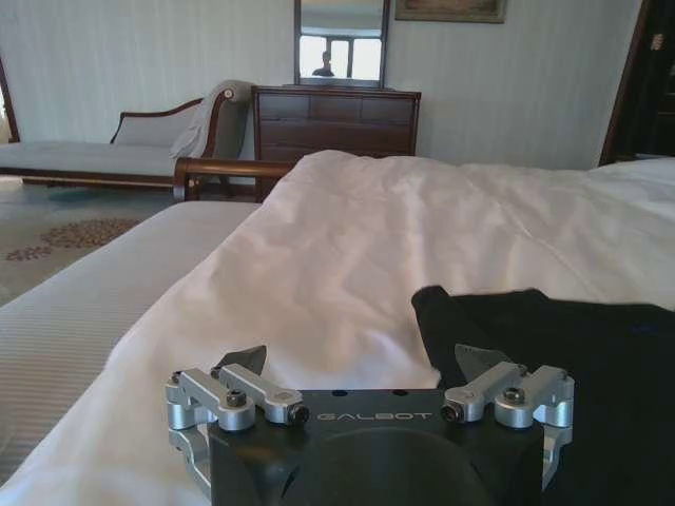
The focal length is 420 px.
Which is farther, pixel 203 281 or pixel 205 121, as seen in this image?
pixel 205 121

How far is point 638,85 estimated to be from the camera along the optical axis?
3.05m

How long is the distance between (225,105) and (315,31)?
3.308ft

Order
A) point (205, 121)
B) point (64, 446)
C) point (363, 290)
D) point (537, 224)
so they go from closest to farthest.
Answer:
point (64, 446)
point (363, 290)
point (537, 224)
point (205, 121)

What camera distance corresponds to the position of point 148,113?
333.8cm

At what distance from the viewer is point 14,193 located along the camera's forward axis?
327.1 centimetres

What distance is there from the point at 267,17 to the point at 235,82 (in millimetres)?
829

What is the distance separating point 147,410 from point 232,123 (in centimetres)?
296.4

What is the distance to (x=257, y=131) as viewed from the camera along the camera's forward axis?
9.723 feet

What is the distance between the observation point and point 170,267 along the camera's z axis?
3.079ft

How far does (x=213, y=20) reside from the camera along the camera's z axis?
3161mm

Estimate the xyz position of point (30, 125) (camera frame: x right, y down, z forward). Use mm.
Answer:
(-2607, -1117, 3476)

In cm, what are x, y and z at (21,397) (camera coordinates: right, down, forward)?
(-40.6, 17.8, 52.8)

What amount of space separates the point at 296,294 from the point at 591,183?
111.7cm

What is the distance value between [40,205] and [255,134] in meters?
1.67

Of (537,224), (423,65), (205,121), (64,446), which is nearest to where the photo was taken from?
(64,446)

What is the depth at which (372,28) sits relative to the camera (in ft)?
10.24

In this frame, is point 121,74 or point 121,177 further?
point 121,74

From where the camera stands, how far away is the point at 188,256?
100.4 cm

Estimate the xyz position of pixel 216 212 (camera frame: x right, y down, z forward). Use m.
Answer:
(-0.410, -0.154, 1.390)

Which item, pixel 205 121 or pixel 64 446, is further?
pixel 205 121

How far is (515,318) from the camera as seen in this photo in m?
0.41

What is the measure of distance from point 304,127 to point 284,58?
72.1 cm
